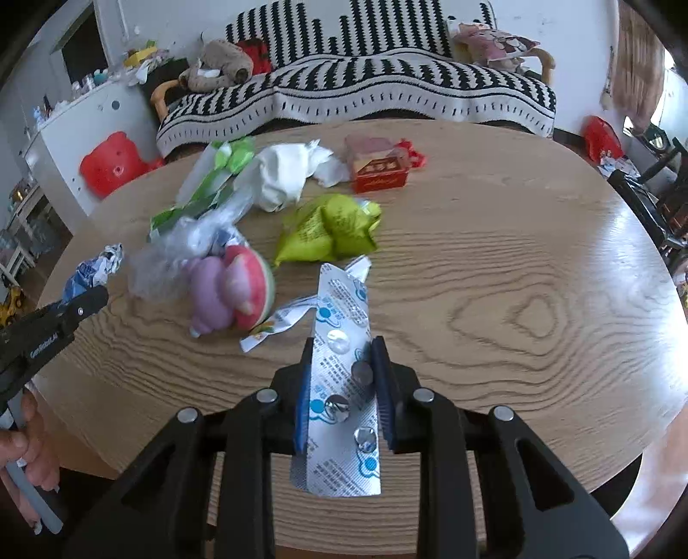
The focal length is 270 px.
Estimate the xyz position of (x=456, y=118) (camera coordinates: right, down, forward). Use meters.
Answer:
(0.382, -0.562, 0.723)

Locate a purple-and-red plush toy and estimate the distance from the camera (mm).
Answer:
[228, 293], 162 mm

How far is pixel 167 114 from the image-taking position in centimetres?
80.5

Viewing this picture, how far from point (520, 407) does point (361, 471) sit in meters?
0.119

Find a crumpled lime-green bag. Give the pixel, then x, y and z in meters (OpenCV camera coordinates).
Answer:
[331,228], at (-0.010, -0.039, 0.189)

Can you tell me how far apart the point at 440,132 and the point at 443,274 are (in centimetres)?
28.9

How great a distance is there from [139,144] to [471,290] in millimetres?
1819

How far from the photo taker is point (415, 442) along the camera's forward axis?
0.210ft

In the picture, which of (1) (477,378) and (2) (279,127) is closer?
(1) (477,378)

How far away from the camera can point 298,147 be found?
0.746 ft

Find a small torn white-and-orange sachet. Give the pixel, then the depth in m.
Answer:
(280, 323), 0.178 m

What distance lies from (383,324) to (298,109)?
2.853 ft

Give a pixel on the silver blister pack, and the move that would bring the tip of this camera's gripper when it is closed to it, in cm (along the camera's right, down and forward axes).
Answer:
[342, 387], offset (-0.2, 0.7, -2.7)

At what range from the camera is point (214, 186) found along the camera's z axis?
0.223 metres

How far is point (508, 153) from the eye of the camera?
305mm

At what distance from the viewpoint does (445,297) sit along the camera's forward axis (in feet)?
0.603

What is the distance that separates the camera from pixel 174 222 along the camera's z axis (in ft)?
0.690

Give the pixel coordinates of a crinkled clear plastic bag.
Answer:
[181,254]

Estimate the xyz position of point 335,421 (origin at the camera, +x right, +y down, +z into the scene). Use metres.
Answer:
(-0.004, 0.054, 0.091)

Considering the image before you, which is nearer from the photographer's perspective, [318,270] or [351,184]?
[318,270]

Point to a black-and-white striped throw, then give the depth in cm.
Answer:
(353, 95), 71.5 cm

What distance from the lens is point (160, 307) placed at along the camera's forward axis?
0.698 feet

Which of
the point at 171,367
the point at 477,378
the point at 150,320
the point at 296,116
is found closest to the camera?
the point at 477,378
